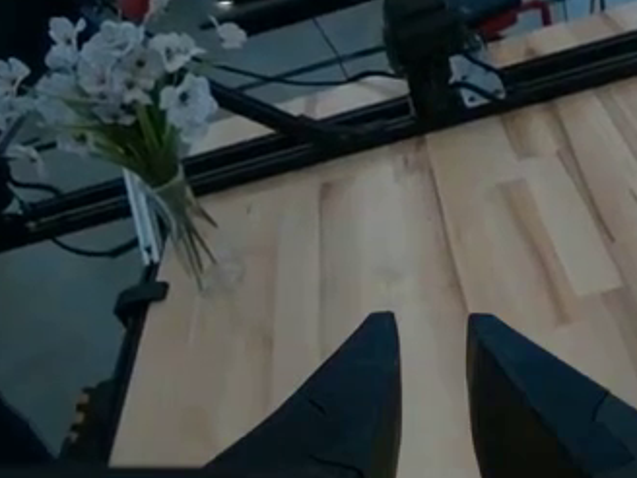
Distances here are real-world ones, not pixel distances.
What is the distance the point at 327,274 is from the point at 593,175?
0.293 metres

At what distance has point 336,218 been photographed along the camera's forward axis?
2.348 ft

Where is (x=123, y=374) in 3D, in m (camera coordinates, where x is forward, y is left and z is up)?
(0.649, 0.192, -0.134)

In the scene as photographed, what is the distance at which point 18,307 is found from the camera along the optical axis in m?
2.369

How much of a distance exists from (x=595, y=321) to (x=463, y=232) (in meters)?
0.169

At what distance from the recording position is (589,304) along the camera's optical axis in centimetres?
52.0

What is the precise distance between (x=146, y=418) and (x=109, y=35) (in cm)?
33.5

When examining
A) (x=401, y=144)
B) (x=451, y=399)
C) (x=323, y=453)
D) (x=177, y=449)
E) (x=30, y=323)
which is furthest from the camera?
(x=30, y=323)

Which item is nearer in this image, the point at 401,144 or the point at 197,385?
the point at 197,385

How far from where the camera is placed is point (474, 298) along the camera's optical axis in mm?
565

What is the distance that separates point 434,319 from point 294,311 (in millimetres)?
144

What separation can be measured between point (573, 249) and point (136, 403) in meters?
0.434

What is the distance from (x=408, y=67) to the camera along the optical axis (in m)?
0.741

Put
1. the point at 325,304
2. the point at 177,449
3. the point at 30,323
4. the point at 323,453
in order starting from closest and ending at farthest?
the point at 323,453 → the point at 177,449 → the point at 325,304 → the point at 30,323

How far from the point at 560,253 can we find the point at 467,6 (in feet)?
5.995

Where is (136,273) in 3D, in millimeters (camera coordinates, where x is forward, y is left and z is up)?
(849, 234, -44)

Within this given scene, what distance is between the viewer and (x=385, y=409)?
0.072 metres

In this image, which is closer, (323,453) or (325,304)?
(323,453)

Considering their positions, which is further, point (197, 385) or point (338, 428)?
point (197, 385)

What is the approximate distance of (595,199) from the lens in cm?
60.1

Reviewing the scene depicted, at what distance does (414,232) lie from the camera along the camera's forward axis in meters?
0.657

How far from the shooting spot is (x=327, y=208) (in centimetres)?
73.3

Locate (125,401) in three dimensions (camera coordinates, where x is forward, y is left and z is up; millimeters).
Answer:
(621, 182, -154)
